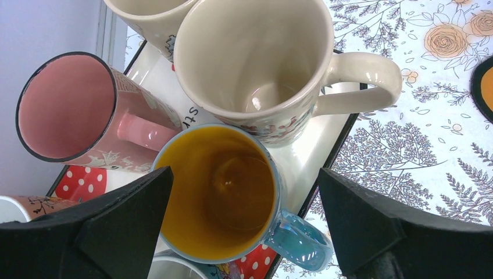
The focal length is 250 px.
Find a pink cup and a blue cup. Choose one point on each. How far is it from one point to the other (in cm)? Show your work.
Pink cup: pixel (93, 122), depth ≈ 22.9 cm
Blue cup: pixel (202, 239), depth ≈ 17.7 cm
Difference across the image ≈ 14.1 cm
Depth difference = 22.9 - 17.7 = 5.2 cm
Distance = √(difference across the image² + depth difference²) = √(14.1² + 5.2²) = 15.0 cm
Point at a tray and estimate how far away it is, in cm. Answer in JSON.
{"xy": [82, 182], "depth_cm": 29.8}
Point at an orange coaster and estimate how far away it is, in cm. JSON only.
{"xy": [481, 83], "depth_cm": 24.1}
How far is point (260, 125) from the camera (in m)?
0.148
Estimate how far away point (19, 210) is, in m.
0.189
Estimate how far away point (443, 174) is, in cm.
23.2
